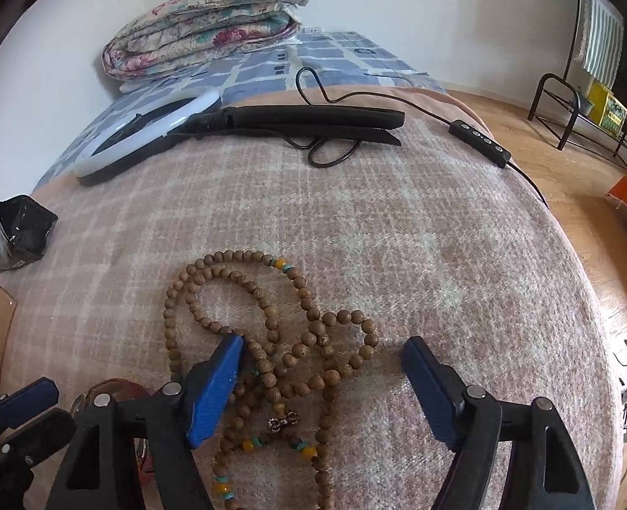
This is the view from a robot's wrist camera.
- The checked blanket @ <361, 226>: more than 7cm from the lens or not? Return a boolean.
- True
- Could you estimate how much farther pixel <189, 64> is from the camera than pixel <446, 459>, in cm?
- 58.0cm.
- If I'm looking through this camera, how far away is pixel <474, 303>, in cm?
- 11.8cm.
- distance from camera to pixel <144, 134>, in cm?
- 22.7cm.
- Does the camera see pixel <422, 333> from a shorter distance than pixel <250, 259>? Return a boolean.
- True
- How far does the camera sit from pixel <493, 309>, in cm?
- 11.4cm.
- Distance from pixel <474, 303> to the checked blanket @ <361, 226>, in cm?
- 8.0cm.
